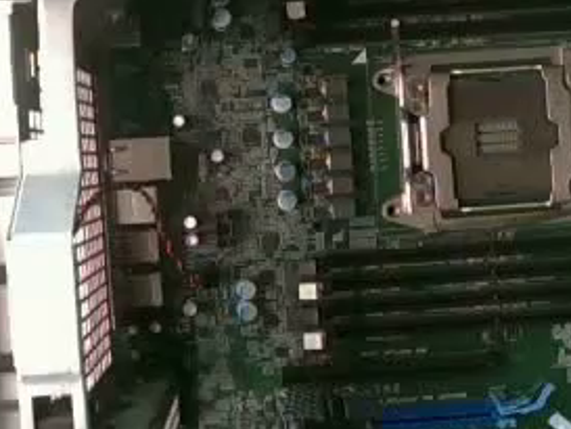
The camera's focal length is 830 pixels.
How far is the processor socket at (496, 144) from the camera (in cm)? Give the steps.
Physical size ≈ 7.5 cm
Edge pixels: (491, 52), (502, 225)
Size in the image = √((502 - 491)² + (225 - 52)²) = 173 px
Distance from the camera = focal length · physical size / size in the image = 830 · 7.5 / 173 = 36.0 cm
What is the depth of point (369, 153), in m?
0.355
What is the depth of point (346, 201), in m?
0.349
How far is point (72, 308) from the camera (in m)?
0.203
